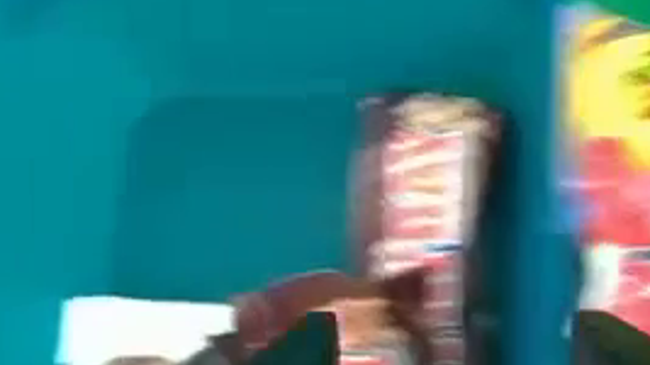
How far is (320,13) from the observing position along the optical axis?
19.0cm

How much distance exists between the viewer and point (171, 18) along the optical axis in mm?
200

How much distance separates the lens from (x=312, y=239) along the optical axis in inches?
8.35

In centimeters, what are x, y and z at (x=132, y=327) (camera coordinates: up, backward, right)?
(-3.6, -19.7, -4.8)

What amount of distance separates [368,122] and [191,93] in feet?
0.194

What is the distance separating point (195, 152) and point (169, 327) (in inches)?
2.12

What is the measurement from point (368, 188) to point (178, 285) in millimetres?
62

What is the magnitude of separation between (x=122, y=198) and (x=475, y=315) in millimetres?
106

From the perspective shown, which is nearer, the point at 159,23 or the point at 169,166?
the point at 159,23

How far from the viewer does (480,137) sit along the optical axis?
18.3 centimetres

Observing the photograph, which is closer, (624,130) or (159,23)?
(624,130)

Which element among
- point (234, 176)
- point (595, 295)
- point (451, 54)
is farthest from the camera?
point (234, 176)

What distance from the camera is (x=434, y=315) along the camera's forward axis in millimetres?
169

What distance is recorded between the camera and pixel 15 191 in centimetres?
18.6

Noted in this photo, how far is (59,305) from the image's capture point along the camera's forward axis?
0.202m

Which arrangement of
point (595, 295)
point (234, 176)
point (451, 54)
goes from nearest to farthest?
point (595, 295)
point (451, 54)
point (234, 176)

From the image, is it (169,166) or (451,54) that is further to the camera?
(169,166)

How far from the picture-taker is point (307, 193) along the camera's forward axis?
21.6cm

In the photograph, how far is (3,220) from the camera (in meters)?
0.183

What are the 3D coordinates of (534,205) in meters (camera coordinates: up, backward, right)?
(-0.005, -0.155, 0.041)

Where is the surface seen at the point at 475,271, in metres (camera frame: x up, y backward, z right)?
(-0.020, -0.175, 0.034)

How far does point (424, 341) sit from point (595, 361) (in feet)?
0.261
